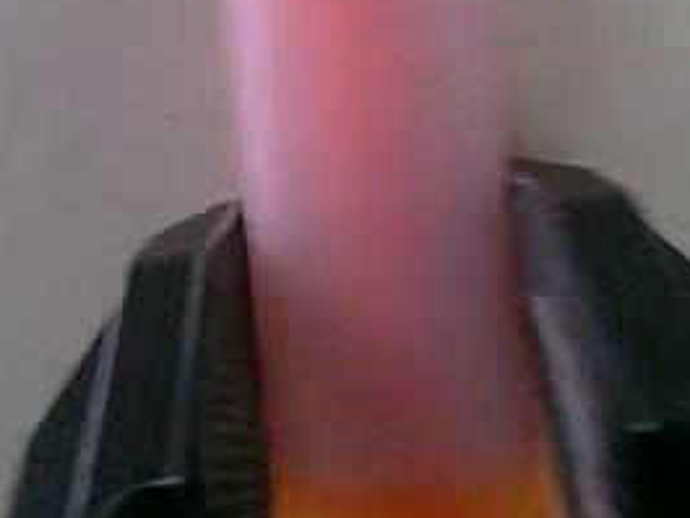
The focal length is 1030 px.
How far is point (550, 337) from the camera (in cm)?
8.3
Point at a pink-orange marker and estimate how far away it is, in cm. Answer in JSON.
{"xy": [420, 516], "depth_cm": 8.8}
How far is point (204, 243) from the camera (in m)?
0.09
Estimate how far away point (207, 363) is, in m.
0.08
